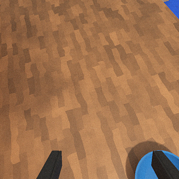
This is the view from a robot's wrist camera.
- In this picture, how far from the camera is point (73,22)? (in cm) Number only.
= 49.2
- Depth-wise, point (95,18) or point (123,125): which comes first?
= point (123,125)
- Point (24,32): less than 34 cm from camera? Write 1 for yes and 0 for no.
= 0
- Which is further into the scene, point (93,55) or point (170,131)?
= point (93,55)
- Does point (80,51) sit beyond the 70 cm mark from the camera? Write 1 for yes and 0 for no.
= 0
